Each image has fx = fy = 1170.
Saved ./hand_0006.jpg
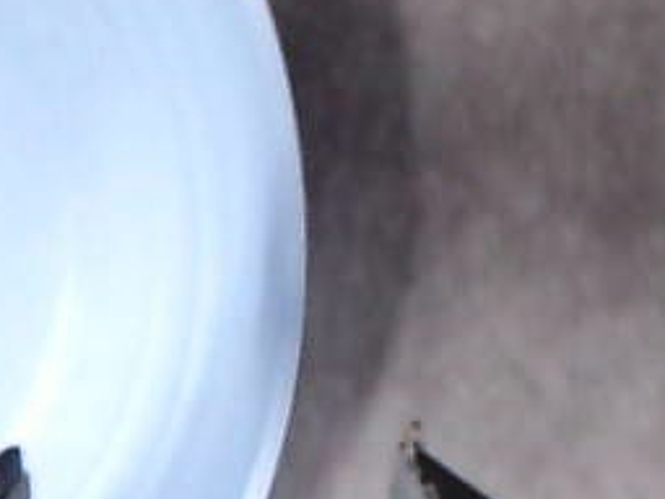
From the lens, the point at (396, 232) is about 17.5 centimetres away.
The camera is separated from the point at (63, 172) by 18.5 centimetres.
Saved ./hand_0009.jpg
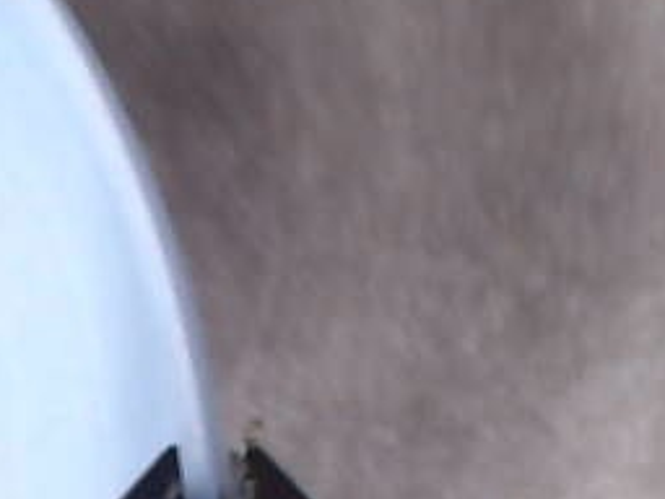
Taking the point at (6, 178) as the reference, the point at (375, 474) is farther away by 7.0 centimetres.
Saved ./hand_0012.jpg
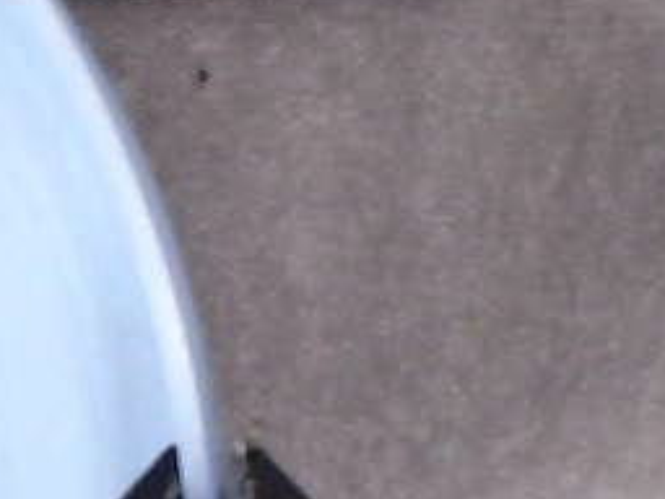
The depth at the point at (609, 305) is 26.6 centimetres.
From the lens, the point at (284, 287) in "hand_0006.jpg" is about 17.3 centimetres away.
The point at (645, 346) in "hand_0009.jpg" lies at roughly 20.7 centimetres from the camera.
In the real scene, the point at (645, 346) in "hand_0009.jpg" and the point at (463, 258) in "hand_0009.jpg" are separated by 3.4 centimetres, point to point.
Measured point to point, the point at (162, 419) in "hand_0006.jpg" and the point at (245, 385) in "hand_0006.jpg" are 1.6 centimetres apart.
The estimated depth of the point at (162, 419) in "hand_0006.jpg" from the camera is 18.4 centimetres.
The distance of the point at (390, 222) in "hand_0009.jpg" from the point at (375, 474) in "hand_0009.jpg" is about 4.7 centimetres.
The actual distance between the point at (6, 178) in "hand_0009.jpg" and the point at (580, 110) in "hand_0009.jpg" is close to 10.7 centimetres.
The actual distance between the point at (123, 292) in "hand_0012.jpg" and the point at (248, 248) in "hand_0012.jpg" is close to 15.0 centimetres.
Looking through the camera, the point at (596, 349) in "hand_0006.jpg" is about 17.0 centimetres away.
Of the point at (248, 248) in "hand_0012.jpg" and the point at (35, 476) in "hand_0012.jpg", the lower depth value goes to the point at (35, 476) in "hand_0012.jpg".
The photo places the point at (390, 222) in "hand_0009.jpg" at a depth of 21.9 centimetres.
